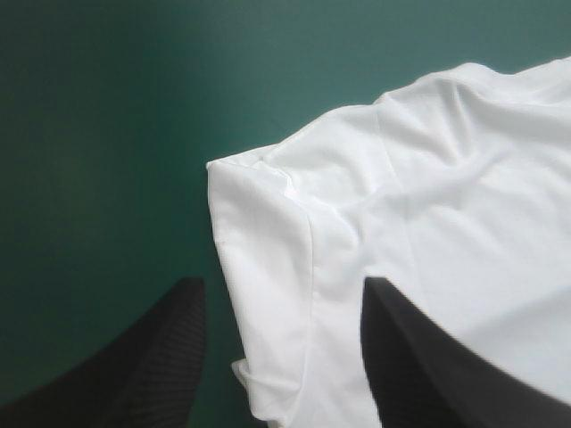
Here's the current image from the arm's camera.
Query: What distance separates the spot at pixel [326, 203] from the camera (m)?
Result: 0.348 m
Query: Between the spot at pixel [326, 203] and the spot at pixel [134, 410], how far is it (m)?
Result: 0.287 m
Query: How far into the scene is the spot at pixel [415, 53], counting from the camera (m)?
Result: 0.428 m
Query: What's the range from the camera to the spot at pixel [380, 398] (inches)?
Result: 4.0 in
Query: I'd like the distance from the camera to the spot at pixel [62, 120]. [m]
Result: 0.420 m
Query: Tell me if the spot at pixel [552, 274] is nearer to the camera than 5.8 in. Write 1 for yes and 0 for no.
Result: 0
